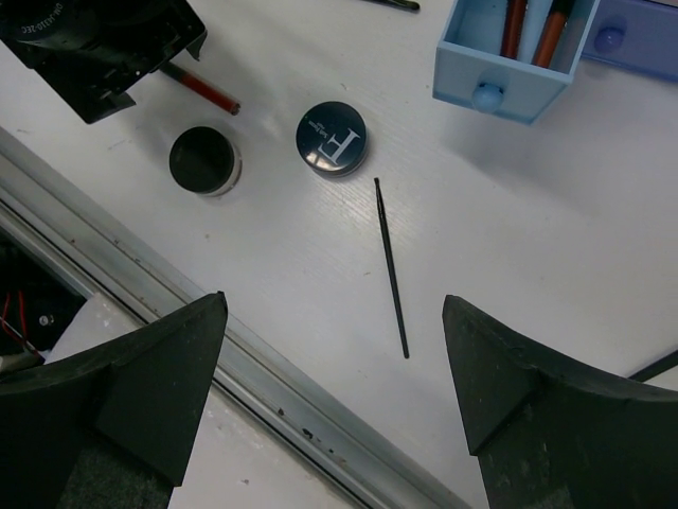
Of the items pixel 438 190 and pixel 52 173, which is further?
pixel 52 173

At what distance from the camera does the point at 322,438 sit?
1.288 ft

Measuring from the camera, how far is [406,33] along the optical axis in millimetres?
386

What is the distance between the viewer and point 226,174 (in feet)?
1.243

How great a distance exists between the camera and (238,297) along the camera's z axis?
398mm

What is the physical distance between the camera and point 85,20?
0.231 m

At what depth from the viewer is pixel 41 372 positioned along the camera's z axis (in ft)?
0.259

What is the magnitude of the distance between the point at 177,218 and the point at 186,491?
0.261 metres

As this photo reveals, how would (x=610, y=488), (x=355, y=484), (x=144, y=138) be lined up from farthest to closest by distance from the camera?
(x=144, y=138) → (x=355, y=484) → (x=610, y=488)

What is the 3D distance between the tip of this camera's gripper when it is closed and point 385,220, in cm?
23.7

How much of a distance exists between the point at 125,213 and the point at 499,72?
0.371m

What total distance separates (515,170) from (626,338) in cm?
16.9

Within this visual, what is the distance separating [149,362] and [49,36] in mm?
217

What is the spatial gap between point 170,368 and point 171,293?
341mm

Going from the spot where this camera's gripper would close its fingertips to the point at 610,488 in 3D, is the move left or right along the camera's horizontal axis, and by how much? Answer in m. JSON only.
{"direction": "right", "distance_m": 0.044}

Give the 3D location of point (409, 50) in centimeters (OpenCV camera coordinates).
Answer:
(5.7, -18.7, 38.5)

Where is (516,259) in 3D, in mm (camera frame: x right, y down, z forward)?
(146, 7, 360)

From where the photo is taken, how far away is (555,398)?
0.227 feet

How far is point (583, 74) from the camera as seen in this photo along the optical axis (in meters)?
0.360

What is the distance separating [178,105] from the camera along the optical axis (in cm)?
41.8

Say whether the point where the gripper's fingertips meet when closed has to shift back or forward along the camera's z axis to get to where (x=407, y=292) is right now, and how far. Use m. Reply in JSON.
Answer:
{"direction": "forward", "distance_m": 0.224}

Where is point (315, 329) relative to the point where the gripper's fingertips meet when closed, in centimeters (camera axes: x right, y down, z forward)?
(-2.5, 5.3, 23.6)

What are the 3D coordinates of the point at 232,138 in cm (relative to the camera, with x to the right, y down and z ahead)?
(-11.4, -11.1, 40.7)

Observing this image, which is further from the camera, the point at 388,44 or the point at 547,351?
the point at 388,44

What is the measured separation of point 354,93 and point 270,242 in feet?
0.527

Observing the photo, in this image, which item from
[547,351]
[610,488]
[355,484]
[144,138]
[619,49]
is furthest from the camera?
[144,138]

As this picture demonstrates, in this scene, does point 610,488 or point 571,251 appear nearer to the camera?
point 610,488
